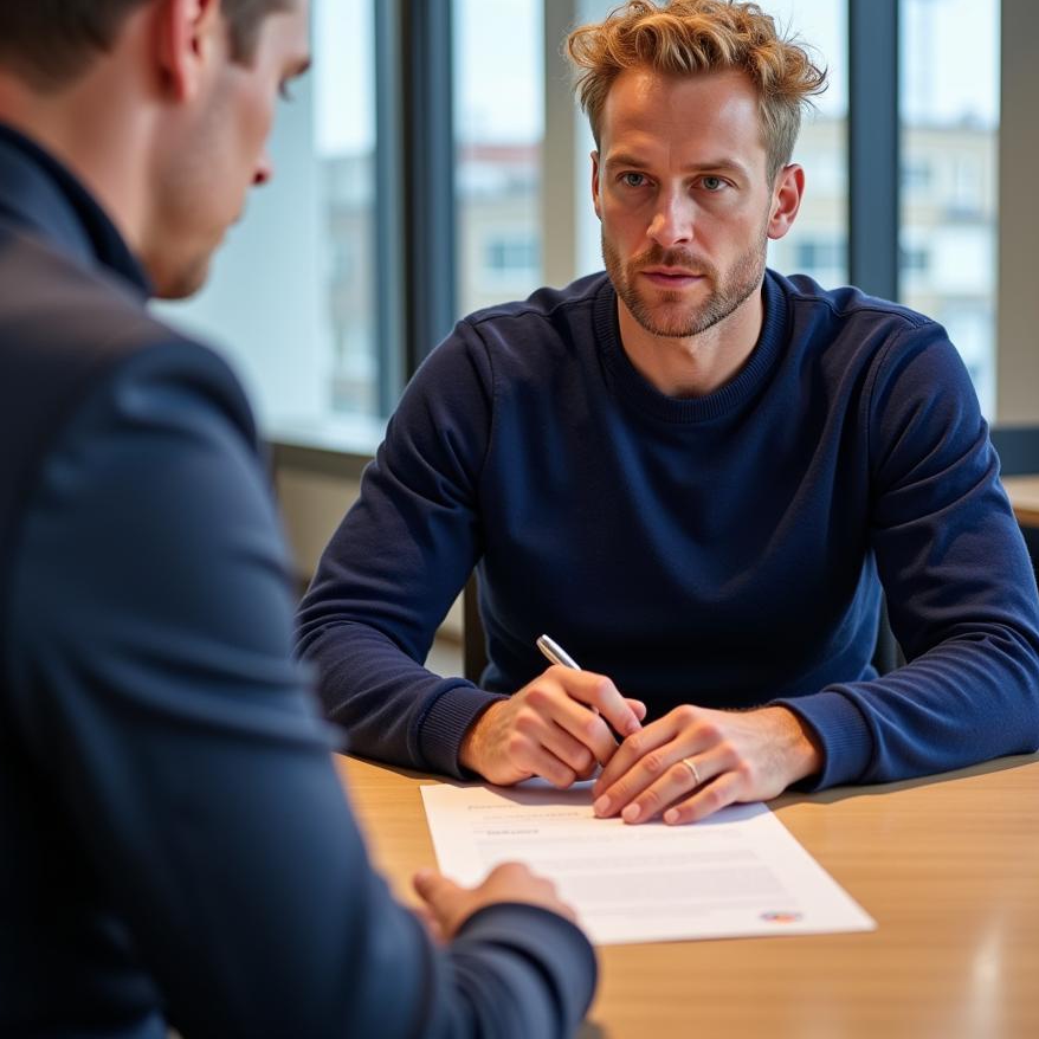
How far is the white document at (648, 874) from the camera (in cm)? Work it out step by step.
Endpoints: (423, 786), (873, 925)
True span ≈ 33.8 cm
Apparent span = √((873 − 423)² + (925 − 786)²) = 471 px
Focal length ≈ 1580 px
Depth = focal length × true span ÷ apparent span = 1580 × 33.8 ÷ 471 = 113.4 cm
